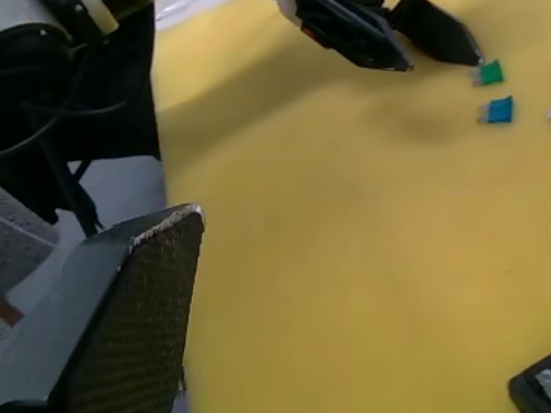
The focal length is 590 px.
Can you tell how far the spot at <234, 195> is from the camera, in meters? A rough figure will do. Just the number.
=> 0.35
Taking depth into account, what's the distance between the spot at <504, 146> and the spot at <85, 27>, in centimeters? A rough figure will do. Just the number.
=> 26
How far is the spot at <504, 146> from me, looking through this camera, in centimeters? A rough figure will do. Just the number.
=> 29
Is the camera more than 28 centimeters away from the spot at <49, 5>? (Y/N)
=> Y
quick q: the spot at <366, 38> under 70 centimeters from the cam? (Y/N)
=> Y
